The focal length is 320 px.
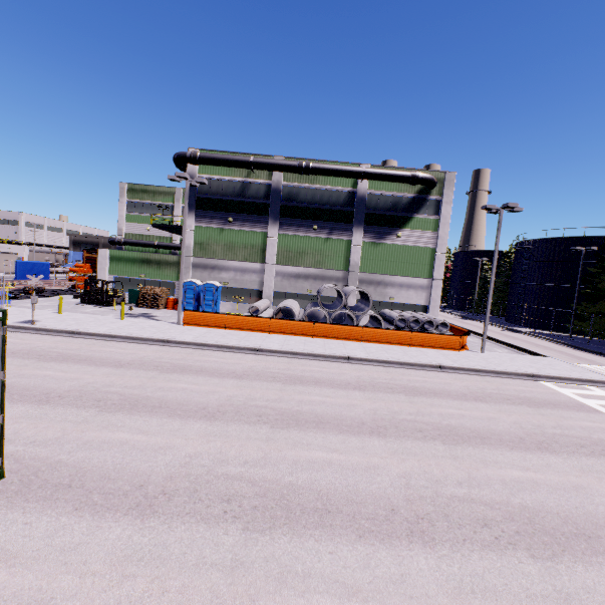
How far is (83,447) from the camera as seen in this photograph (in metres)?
7.60

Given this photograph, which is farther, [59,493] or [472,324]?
[472,324]

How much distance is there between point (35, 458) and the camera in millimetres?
7089

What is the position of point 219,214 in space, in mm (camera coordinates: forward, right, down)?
(30552, -7885, -8433)

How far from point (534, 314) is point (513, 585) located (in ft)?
156

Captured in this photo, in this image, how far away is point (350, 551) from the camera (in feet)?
17.5

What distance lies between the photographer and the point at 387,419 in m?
10.5

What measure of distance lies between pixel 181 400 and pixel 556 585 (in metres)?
9.82

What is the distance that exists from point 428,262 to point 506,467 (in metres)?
24.5

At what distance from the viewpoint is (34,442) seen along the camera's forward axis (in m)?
7.64

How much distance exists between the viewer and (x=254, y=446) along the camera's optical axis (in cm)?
825

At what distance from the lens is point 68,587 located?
4.42 meters

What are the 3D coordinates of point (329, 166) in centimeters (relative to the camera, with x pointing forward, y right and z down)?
(2825, 242, -1212)

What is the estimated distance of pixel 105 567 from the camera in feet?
15.6

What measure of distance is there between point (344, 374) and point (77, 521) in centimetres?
1116

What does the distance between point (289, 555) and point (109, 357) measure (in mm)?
12679

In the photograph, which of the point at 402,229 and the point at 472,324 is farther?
the point at 472,324

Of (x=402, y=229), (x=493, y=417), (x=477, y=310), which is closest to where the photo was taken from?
(x=493, y=417)

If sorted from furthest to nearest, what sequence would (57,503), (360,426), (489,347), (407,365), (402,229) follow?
(402,229) → (489,347) → (407,365) → (360,426) → (57,503)

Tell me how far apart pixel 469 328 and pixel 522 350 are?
12030 millimetres

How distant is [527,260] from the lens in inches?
1767

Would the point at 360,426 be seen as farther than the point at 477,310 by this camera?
No

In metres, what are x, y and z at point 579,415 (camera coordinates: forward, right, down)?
(12.38, 10.82, 4.41)
